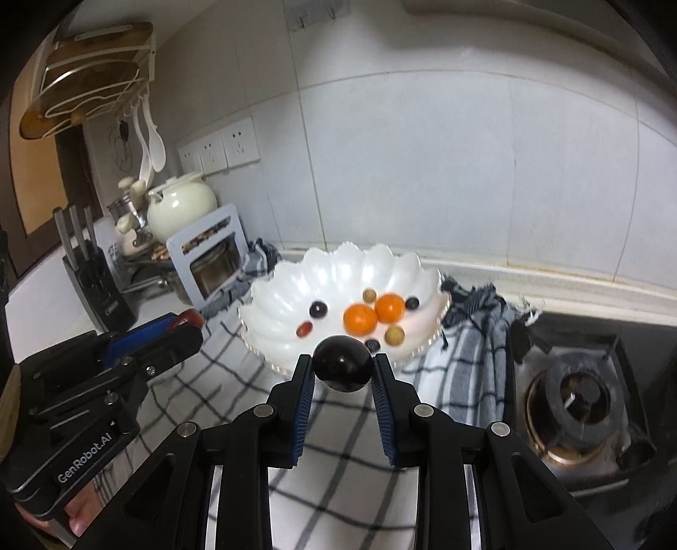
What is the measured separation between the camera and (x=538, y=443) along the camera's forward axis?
17.6 cm

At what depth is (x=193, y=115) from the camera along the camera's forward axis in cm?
42.0

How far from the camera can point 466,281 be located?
0.419 meters

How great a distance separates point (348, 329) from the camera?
0.352 meters

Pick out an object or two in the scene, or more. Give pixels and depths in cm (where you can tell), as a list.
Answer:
- bowl (288, 296): 42.1 cm
- dark round plum (342, 368): 10.9 cm
- knife block (97, 287)
- cream teapot (182, 207): 41.4 cm
- gas stove (580, 394)
- dark grape (318, 310): 39.3 cm

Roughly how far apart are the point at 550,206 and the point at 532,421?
316 mm

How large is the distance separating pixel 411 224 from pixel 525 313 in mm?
240

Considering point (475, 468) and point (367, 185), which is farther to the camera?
point (367, 185)

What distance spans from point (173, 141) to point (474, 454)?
2.491ft

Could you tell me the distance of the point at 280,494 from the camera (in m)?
0.195

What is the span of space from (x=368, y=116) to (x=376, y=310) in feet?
0.977

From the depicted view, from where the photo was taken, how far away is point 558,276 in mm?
341

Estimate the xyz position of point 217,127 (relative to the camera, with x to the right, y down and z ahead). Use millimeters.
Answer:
(-263, -344, 424)

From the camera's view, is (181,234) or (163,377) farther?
(181,234)

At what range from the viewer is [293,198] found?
0.474 metres

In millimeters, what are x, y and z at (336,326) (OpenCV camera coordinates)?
(-9, 53, 384)

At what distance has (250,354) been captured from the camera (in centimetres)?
36.6

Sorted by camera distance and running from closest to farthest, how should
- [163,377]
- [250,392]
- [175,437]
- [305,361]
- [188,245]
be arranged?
[175,437] → [305,361] → [250,392] → [163,377] → [188,245]
